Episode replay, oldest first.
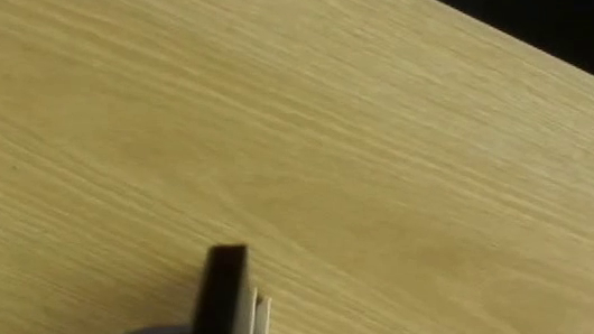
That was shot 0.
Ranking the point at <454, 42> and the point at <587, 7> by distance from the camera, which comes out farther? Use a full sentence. Of the point at <454, 42> and the point at <587, 7>, the more remote from the camera is the point at <587, 7>.
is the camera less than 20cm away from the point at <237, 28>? no
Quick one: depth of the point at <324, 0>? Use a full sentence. The point at <324, 0> sits 45.7cm from the camera.
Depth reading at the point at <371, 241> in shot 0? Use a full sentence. The distance from the camera to the point at <371, 241> in shot 0 is 49.0cm.
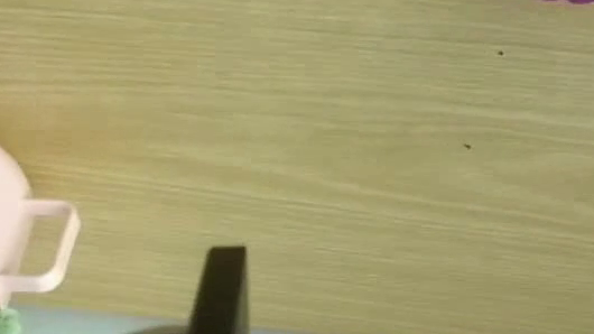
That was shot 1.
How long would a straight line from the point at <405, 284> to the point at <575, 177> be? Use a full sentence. The direct distance between the point at <405, 284> and the point at <575, 177> works out to 14.1cm.
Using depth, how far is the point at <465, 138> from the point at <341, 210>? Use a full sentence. distance from the point at <465, 138> to the point at <341, 210> is roughly 9.3cm
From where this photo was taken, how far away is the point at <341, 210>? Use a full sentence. The distance from the camera to the point at <341, 210> comes out to 48.4cm.
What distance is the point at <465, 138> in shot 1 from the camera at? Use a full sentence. The point at <465, 138> in shot 1 appears at a camera distance of 42.8cm.
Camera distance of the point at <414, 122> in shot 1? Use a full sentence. The camera sees the point at <414, 122> in shot 1 at a depth of 42.3cm.
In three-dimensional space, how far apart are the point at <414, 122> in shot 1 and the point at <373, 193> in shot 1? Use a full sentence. Between the point at <414, 122> in shot 1 and the point at <373, 193> in shot 1, the distance is 6.2cm.
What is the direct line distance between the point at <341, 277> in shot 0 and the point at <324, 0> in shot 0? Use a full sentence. Going straight from the point at <341, 277> in shot 0 to the point at <324, 0> in shot 0 covers 16.4cm.
